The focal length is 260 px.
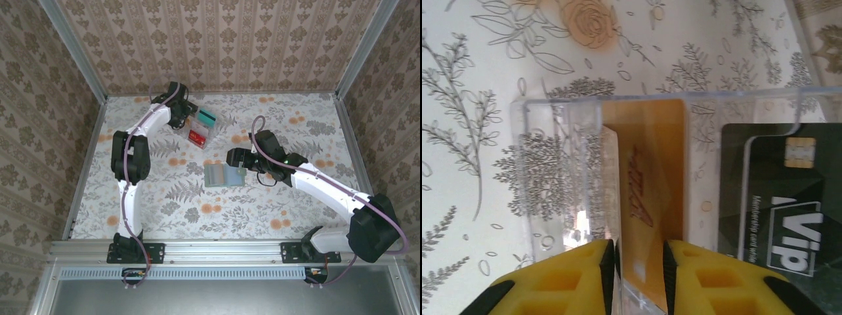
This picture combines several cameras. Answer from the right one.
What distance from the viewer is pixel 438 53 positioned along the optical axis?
11.4 centimetres

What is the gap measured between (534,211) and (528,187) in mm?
14

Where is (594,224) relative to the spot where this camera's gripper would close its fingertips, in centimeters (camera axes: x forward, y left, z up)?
(6.6, 2.6, -0.7)

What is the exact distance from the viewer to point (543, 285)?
0.224ft

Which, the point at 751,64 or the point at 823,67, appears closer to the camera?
the point at 751,64

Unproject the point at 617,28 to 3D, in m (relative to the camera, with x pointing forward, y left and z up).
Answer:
(0.146, 0.010, 0.075)

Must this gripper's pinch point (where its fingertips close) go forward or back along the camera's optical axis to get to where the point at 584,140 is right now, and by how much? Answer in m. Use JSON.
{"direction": "forward", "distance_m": 0.055}

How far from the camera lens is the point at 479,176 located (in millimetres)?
129

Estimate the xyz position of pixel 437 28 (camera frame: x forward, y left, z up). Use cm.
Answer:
(11.3, 8.8, 5.8)

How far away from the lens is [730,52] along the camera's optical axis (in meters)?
0.183

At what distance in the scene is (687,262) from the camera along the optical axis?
72 mm

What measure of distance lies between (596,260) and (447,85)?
0.355ft

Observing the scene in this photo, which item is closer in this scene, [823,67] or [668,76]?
[668,76]

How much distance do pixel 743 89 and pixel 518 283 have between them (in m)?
0.192

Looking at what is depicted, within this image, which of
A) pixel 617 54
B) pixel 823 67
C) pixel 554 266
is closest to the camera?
pixel 554 266

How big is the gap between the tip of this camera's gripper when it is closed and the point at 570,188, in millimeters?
70

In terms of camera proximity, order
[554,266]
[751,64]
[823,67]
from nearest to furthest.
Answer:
[554,266]
[751,64]
[823,67]

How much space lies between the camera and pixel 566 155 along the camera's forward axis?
146 mm

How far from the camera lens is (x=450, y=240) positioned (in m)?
0.128

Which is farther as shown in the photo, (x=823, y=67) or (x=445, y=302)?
(x=823, y=67)

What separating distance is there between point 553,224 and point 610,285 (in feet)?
0.236

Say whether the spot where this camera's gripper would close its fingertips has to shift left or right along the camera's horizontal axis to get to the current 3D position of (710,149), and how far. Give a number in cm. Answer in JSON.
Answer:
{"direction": "right", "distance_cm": 5.5}

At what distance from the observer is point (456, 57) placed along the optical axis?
117mm

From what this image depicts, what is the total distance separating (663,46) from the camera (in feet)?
0.525

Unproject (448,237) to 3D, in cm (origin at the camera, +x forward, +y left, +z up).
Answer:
(12.7, 9.3, -4.0)

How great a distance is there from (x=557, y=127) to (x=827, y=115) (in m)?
0.253

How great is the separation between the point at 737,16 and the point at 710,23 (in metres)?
0.025
